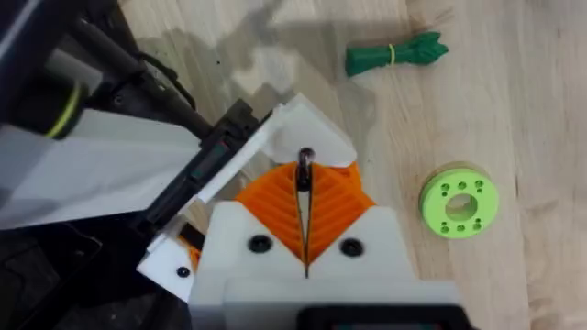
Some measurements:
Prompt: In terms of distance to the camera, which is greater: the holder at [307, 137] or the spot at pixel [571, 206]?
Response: spot at pixel [571, 206]

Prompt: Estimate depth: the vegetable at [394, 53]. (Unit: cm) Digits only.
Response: 34.0

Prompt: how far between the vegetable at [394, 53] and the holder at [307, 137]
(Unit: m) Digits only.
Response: 0.191

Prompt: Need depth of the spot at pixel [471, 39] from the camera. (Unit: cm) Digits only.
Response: 35.6

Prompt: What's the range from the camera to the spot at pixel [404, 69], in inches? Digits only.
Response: 14.4

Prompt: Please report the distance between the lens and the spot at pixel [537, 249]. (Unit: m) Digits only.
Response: 0.438

